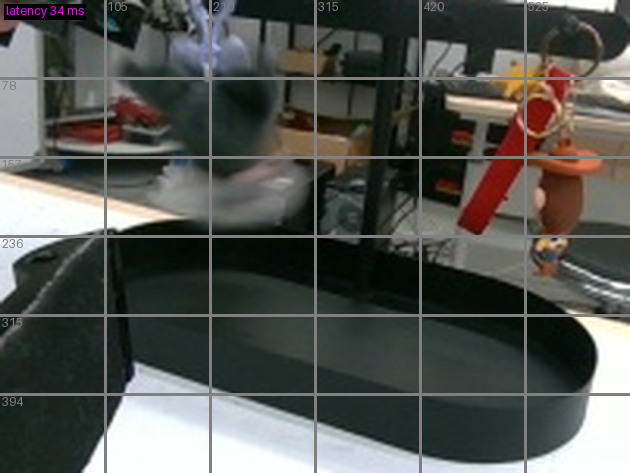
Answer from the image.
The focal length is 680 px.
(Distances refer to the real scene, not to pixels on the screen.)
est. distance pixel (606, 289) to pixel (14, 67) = 2.08 metres
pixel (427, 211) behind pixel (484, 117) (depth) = 1.41 metres
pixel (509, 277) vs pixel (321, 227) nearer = pixel (321, 227)
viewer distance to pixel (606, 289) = 1.08 metres
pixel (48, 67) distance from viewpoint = 2.97 metres
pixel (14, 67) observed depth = 2.36 metres
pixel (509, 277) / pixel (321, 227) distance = 0.73 metres
